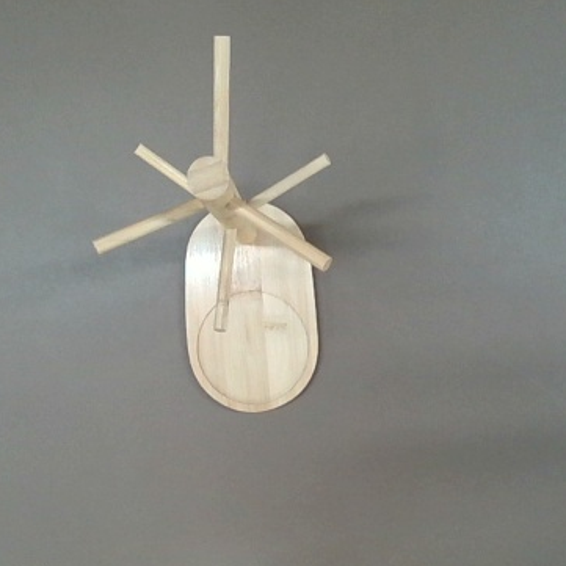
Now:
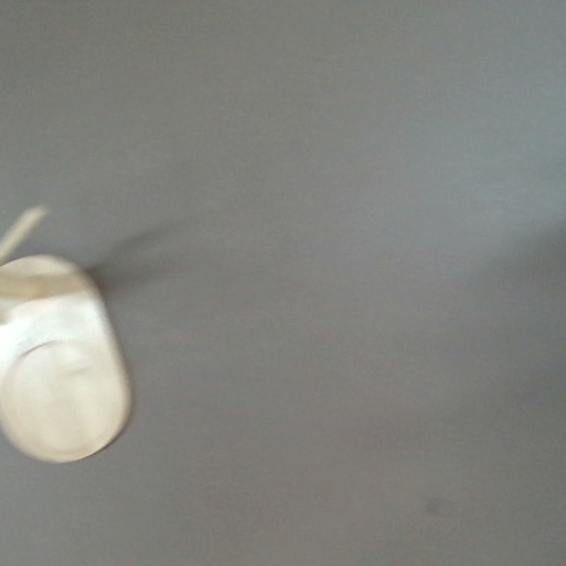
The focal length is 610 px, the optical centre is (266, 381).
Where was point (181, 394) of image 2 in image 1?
[367, 369]
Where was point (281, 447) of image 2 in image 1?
[452, 444]
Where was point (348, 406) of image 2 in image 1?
[529, 418]
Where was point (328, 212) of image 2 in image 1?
[558, 220]
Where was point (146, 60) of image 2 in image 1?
[414, 27]
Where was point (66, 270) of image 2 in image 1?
[286, 222]
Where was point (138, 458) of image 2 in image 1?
[310, 423]
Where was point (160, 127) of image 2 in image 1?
[412, 99]
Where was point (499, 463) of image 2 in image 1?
out of view
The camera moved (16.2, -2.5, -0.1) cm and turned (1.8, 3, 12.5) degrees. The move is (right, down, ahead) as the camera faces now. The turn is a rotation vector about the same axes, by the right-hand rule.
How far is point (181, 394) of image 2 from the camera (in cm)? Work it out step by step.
In image 1: (367, 369)
Lens distortion: small
With the camera's turn undone = (367, 369) rotated by (-1.8, -3, -12.5) degrees = (332, 370)
Disparity in x = 332 − 181 = 151 px
Pixels from centre = 332 − 266 = 66 px
Depth = (focal length × move right − pixels from centre × move ahead) ÷ disparity = (610 × 16.2 − 66 × (-0.1)) ÷ 151 = (9882 − (-6.6)) ÷ 151 = 9888.6 ÷ 151 = 65.5 cm
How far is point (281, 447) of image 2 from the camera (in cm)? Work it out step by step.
In image 1: (452, 444)
Lens distortion: small
With the camera's turn undone = (452, 444) rotated by (-1.8, -3, -12.5) degrees = (429, 424)
Disparity in x = 429 − 281 = 148 px
Pixels from centre = 429 − 266 = 163 px
Depth = (focal length × move right − pixels from centre × move ahead) ÷ disparity = (610 × 16.2 − 163 × (-0.1)) ÷ 148 = (9882 − (-16.3)) ÷ 148 = 9898.3 ÷ 148 = 66.9 cm
